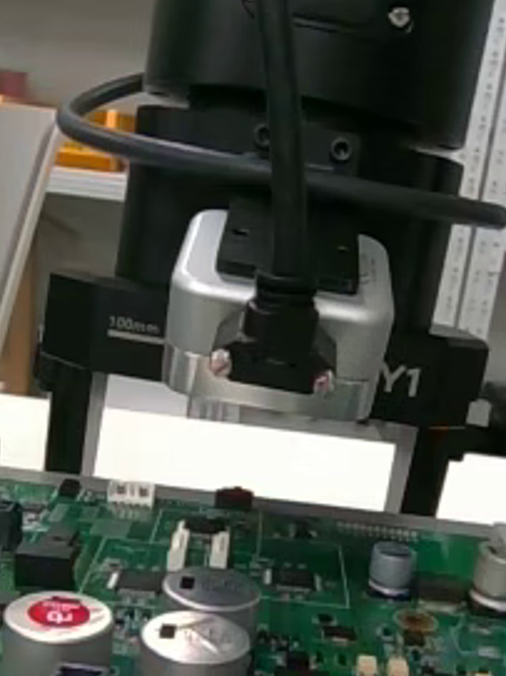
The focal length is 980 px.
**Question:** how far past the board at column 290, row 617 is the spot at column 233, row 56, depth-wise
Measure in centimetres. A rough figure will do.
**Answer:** About 4 cm

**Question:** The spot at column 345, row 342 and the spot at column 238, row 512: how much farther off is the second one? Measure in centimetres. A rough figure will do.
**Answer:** About 6 cm

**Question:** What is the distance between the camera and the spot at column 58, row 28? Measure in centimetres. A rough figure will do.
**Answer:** About 277 cm

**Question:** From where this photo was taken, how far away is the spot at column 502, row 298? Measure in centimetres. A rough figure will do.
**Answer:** About 283 cm

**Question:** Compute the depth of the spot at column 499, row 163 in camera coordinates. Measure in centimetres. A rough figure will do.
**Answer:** About 232 cm

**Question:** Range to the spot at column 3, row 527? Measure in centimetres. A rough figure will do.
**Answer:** About 22 cm

